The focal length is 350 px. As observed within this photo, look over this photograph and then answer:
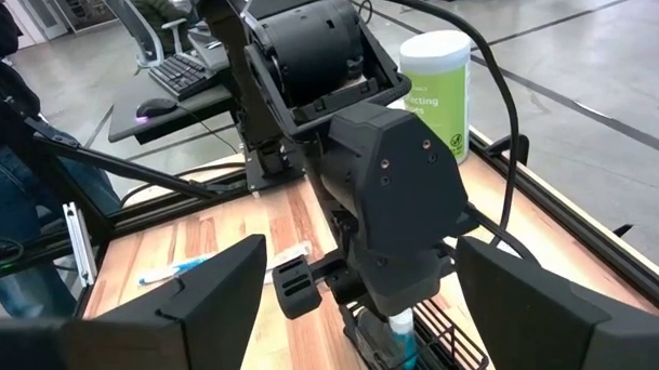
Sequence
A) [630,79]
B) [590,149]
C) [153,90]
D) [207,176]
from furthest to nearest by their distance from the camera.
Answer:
[630,79] → [590,149] → [153,90] → [207,176]

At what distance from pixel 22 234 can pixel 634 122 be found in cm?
273.7

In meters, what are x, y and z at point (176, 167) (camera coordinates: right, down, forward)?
(-1.105, -0.129, 2.536)

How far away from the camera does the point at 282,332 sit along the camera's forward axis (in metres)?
0.453

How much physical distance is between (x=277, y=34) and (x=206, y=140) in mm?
2760

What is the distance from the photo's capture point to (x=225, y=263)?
83 mm

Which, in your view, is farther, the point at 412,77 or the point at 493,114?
the point at 493,114

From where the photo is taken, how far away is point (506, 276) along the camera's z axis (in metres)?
0.080

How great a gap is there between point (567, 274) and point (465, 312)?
136 millimetres

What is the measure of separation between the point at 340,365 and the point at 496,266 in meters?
0.374

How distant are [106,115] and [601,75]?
13.569 feet

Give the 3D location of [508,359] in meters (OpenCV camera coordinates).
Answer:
(0.041, 0.040, 0.080)

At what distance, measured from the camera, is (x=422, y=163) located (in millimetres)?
172

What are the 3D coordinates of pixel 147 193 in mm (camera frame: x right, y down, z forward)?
(-407, 18, 781)

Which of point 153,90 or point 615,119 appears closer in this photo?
point 153,90

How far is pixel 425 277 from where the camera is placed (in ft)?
0.734

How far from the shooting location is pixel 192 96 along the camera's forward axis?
40.99 inches

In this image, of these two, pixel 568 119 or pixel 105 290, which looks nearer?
pixel 105 290

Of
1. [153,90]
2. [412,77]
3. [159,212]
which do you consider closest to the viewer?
[412,77]

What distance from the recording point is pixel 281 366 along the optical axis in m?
0.418

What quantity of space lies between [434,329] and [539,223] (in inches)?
8.96

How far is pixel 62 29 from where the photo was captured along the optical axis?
4995 mm

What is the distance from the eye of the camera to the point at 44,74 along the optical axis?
4.659m
